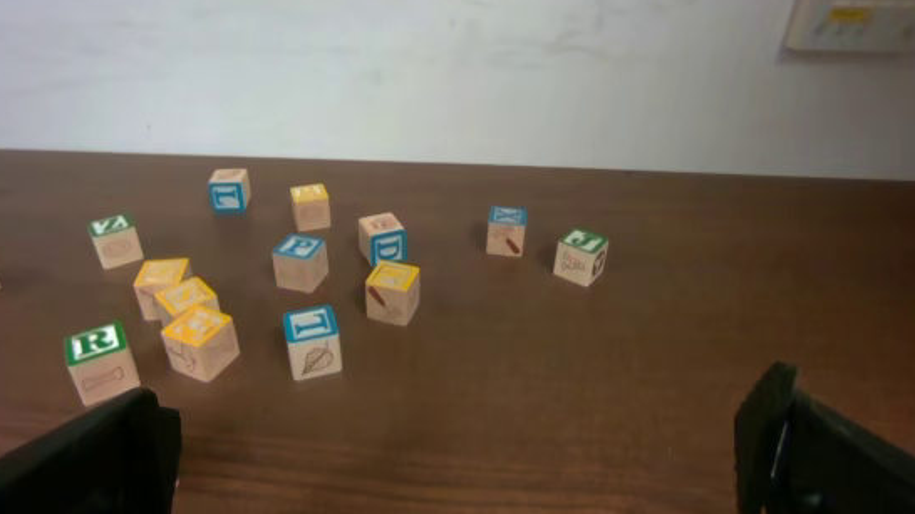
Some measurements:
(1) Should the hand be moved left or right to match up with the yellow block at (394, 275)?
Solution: Left
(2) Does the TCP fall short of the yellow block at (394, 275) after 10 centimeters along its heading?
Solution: Yes
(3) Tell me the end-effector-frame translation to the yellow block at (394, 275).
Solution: 2.6 centimeters left / 11.7 centimeters down / 25.5 centimeters forward
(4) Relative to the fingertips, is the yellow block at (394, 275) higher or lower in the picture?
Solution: Higher
